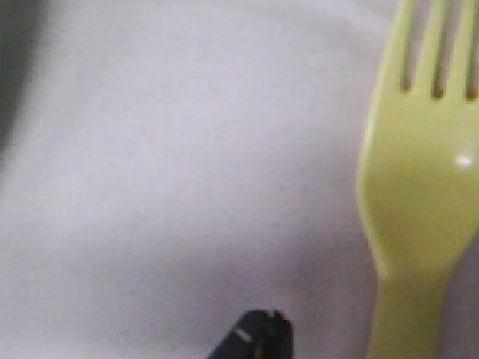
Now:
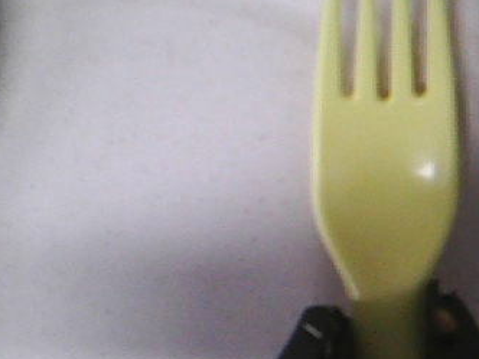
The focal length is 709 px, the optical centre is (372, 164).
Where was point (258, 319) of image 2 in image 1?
[276, 304]
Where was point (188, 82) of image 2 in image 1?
[220, 76]
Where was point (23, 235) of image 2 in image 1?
[52, 218]
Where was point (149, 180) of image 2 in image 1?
[178, 168]
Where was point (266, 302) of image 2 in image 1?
[284, 288]
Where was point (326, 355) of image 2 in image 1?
on the gripper
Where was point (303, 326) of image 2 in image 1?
on the gripper
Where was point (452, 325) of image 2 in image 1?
on the gripper
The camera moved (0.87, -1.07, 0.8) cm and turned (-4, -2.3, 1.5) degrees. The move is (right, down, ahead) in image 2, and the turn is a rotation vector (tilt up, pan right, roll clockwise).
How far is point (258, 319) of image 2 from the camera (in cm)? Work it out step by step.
Same point in image 1: (276, 304)
Lens distortion: small
Without the rotation = (276, 304) rotated by (4, 2.3, -1.5) degrees = (309, 255)
Shift in y = 255 - 319 = -64 px
Pixels from centre = 255 - 164 = 91 px
Depth = (focal length * move down - pixels from centre * move ahead) / shift = (709 * (-1.07) - 91 * 0.8) / (-64) = (-758.63 - 72.8) / (-64) = -831.43 / (-64) = 13.0 cm
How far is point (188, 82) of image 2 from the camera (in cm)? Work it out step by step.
Same point in image 1: (220, 76)
Lens distortion: small
Without the rotation = (220, 76) rotated by (4, 2.3, -1.5) degrees = (245, 30)
Shift in x = 245 - 188 = 57 px
Pixels from centre = 245 - 372 = -127 px
Depth = (focal length * move right - pixels from centre * move ahead) / shift = (709 * 0.87 - (-127) * 0.8) / 57 = (616.83 - (-101.6)) / 57 = 718.43 / 57 = 12.6 cm
